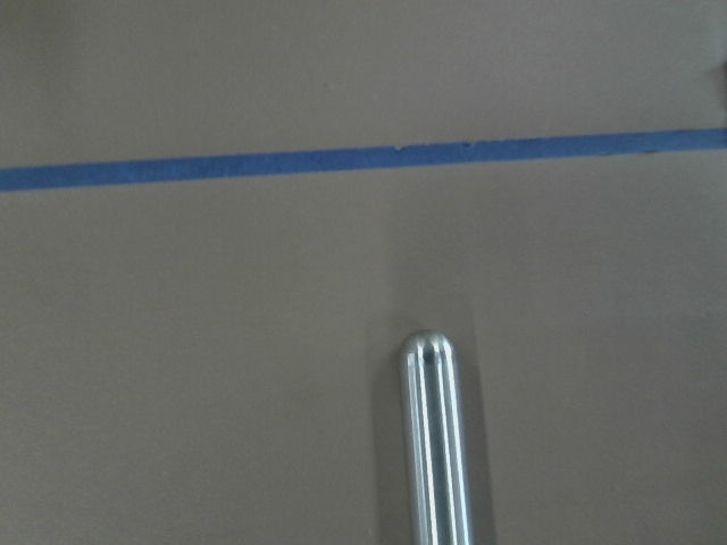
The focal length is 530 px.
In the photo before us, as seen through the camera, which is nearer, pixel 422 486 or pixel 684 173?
pixel 422 486

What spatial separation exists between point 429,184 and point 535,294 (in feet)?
0.204

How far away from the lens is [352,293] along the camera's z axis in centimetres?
21.0

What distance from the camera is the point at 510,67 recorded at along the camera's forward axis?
0.717ft

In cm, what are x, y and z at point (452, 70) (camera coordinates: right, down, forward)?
(3.6, -8.4, 21.7)

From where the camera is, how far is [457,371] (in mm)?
210

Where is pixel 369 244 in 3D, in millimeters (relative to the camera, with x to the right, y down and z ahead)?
(2, -12, 212)

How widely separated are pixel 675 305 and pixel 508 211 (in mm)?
81

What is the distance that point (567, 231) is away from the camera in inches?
8.58

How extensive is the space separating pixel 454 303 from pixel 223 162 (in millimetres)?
108

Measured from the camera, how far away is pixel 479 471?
0.210 metres

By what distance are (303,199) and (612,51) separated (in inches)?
5.69

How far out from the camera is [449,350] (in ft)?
0.681

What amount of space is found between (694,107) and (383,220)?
142 mm

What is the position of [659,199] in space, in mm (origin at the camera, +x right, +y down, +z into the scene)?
(124, -32, 221)

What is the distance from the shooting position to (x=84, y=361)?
7.97 inches

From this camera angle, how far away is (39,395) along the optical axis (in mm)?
201

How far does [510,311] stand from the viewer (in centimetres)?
21.4

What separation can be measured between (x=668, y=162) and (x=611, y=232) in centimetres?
3.9
